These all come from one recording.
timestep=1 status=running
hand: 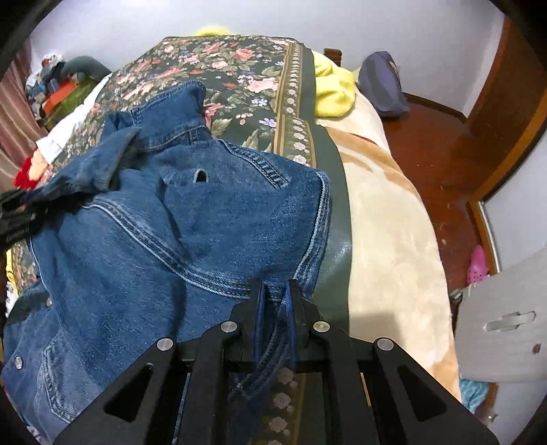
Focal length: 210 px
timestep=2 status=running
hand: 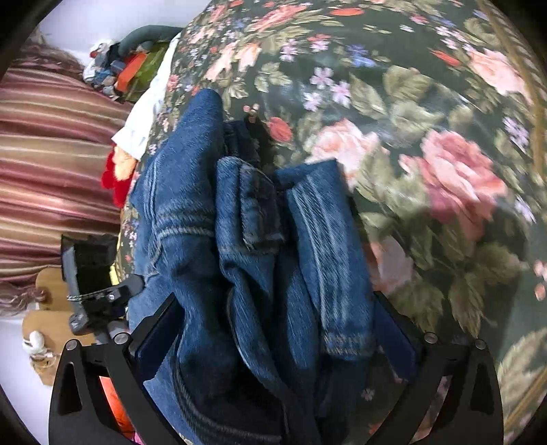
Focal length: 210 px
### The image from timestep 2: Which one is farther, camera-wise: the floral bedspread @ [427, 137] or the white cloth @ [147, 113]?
The white cloth

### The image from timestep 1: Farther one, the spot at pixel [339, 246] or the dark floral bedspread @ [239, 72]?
The dark floral bedspread @ [239, 72]

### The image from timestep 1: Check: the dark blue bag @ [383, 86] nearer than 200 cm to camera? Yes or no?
Yes

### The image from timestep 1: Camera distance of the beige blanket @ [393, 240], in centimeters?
Approx. 15.6 cm

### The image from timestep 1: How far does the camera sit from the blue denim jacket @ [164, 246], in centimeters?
Approx. 13.2 cm

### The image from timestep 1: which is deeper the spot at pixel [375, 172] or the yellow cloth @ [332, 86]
The yellow cloth @ [332, 86]

